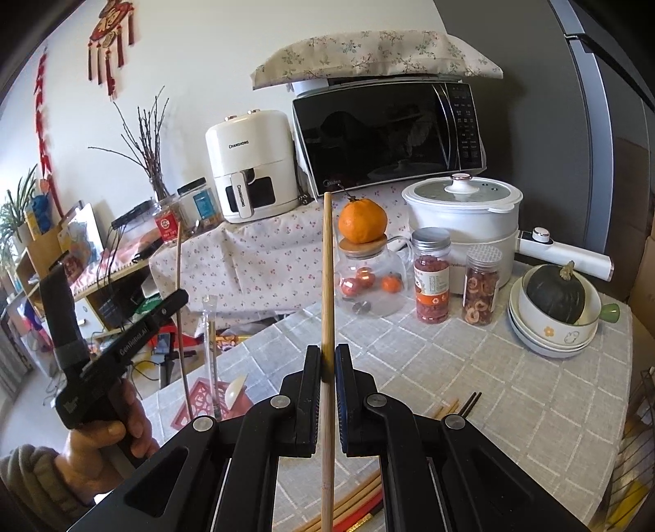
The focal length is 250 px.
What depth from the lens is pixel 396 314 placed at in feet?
1.43

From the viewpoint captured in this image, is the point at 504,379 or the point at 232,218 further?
the point at 232,218

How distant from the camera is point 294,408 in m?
0.08

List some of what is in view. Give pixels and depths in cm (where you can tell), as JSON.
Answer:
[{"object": "checked tablecloth", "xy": [511, 393], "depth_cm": 24.5}, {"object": "white cooker", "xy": [462, 213], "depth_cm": 33.0}, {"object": "squash", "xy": [554, 295]}, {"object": "basket", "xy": [196, 402], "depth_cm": 25.0}]

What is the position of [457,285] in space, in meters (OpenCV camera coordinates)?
(0.219, -0.004, 0.391)

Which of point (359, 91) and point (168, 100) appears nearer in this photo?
point (359, 91)

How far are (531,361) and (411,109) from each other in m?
0.56

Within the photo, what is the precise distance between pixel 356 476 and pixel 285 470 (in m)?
0.09

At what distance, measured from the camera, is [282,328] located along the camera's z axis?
0.48 metres

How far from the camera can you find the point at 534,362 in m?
0.26

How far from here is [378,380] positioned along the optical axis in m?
0.33

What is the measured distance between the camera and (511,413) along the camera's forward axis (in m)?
0.22

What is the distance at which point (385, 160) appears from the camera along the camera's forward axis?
53.1 cm

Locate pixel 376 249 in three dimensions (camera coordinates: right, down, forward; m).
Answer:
(0.076, -0.062, 0.398)

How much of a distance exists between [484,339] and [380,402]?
342mm

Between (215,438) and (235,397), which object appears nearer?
(215,438)

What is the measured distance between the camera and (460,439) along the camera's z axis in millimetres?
54

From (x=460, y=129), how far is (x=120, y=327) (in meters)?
1.36
